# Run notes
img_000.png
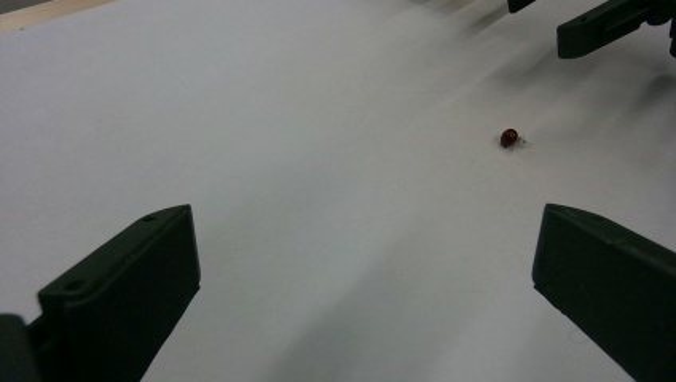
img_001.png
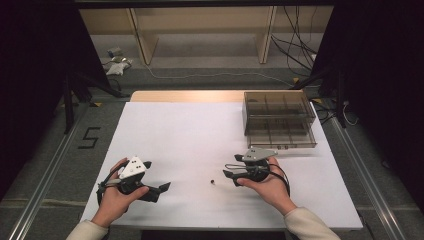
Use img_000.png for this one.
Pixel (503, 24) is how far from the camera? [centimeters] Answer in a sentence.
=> Measured from the camera, pixel (503, 24) is 32.3 centimetres away.
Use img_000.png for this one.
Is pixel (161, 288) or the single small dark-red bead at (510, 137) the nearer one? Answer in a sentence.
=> Comparing how far pixel (161, 288) and the single small dark-red bead at (510, 137) are from the camera, the nearer is pixel (161, 288).
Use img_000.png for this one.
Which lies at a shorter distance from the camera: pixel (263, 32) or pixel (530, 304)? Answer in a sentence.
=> Between pixel (263, 32) and pixel (530, 304), the lens is nearest to pixel (530, 304).
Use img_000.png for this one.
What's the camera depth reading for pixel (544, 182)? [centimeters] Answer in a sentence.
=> The camera is separated from pixel (544, 182) by 20.5 centimetres.
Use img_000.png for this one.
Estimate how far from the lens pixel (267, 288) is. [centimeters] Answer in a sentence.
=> Pixel (267, 288) appears at a camera distance of 16.1 centimetres.
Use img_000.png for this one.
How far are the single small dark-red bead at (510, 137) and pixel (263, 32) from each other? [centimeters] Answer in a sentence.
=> A straight line from the single small dark-red bead at (510, 137) to pixel (263, 32) would be 22.2 centimetres long.
